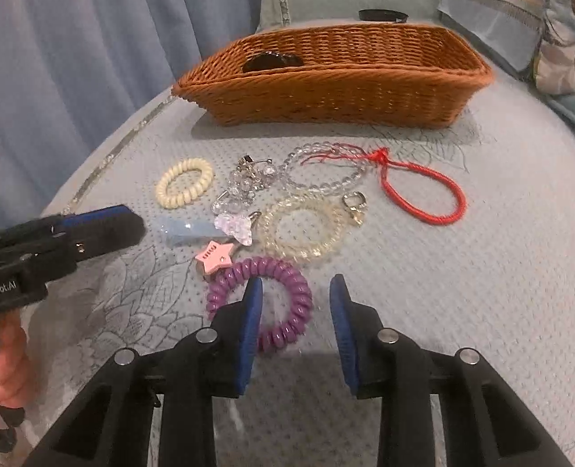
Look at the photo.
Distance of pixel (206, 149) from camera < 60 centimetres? Yes.
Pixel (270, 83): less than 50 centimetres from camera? Yes.
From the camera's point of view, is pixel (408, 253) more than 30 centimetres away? No.
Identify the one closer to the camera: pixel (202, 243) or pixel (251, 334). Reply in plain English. Pretty sure it's pixel (251, 334).
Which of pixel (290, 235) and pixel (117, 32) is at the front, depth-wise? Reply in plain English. Pixel (290, 235) is closest.
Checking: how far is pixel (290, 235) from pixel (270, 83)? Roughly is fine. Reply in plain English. roughly 12 centimetres
